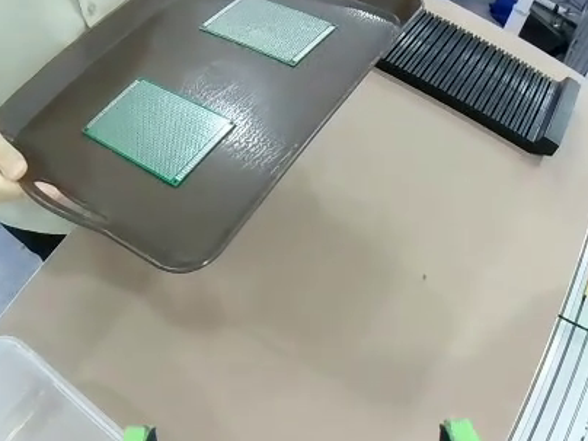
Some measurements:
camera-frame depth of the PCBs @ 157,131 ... 44.0 centimeters
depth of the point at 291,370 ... 57.2 centimeters
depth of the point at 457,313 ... 62.2 centimeters
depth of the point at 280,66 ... 48.3 centimeters
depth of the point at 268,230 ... 65.8 centimeters
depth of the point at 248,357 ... 57.6 centimeters
